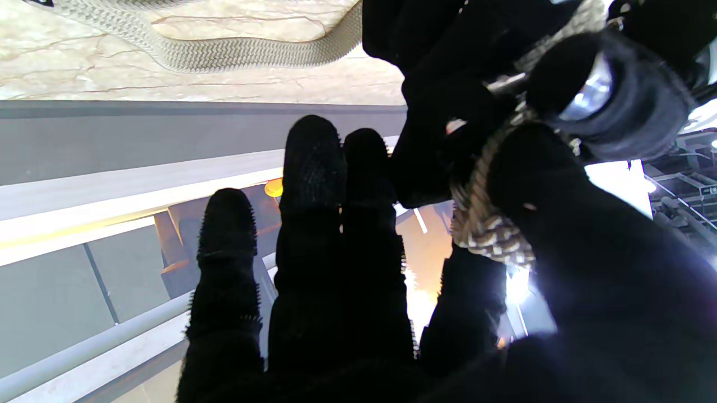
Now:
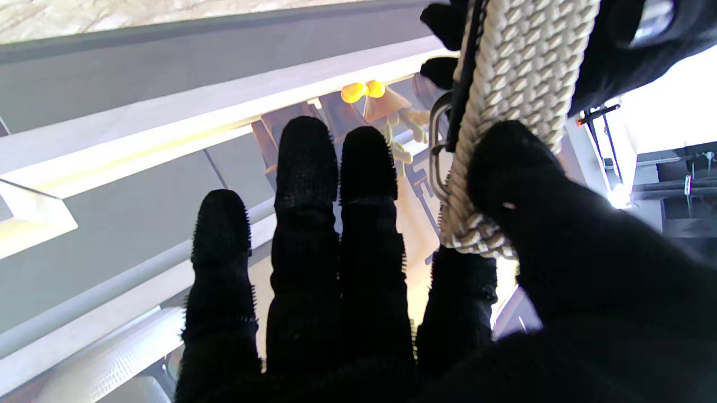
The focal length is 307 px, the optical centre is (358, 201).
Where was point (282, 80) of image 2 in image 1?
[200, 170]
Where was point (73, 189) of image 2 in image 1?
out of view
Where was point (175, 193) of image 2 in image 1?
[30, 300]
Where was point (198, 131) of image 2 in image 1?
[82, 221]
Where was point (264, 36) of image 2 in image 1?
[188, 125]
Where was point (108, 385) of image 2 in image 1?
out of view
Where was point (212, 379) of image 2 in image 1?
on the gripper
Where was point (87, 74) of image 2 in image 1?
out of view
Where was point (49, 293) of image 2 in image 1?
out of view
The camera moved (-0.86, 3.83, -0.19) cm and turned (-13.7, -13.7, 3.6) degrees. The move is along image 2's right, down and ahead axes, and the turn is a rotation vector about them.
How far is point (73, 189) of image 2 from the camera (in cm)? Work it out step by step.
In image 1: out of view, so can't triangulate
Depth ~ 28.9 cm
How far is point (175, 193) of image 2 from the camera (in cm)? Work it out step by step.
In image 1: (30, 300)
Lens distortion: too large to triangulate
Depth ~ 33.4 cm
